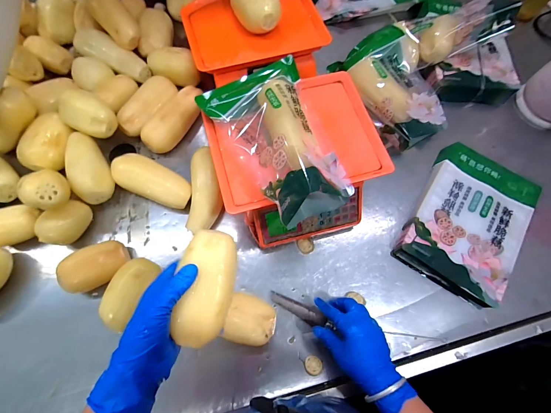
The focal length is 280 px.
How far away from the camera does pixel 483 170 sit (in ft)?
1.920

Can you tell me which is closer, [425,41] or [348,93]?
[348,93]

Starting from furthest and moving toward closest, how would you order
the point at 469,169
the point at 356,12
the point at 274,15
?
the point at 356,12
the point at 469,169
the point at 274,15

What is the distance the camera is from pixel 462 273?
51.9 centimetres

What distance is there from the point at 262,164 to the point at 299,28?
13.50 inches

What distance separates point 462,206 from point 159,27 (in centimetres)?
78.0

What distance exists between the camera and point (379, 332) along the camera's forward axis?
42.1 centimetres

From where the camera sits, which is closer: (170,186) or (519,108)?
(170,186)

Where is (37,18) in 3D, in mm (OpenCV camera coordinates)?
(-566, -446, 657)

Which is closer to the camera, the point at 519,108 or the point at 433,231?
the point at 433,231

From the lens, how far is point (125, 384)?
0.864 ft

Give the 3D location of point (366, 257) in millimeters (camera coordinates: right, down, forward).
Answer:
(182, 103, 555)

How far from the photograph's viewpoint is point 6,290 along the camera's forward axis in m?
0.506

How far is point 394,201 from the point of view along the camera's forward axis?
0.589 meters

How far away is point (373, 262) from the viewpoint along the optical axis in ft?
1.807

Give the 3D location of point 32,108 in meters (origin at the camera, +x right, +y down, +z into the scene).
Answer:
(-0.492, -0.200, 0.561)

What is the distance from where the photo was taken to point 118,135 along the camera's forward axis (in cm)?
62.1

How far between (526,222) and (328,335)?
0.456m

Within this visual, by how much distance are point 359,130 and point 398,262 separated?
0.887 feet

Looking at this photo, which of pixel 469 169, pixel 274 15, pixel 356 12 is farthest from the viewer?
pixel 356 12

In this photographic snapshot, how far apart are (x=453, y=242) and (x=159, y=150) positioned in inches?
24.41

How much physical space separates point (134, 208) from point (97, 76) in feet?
1.034

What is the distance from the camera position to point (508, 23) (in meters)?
0.567
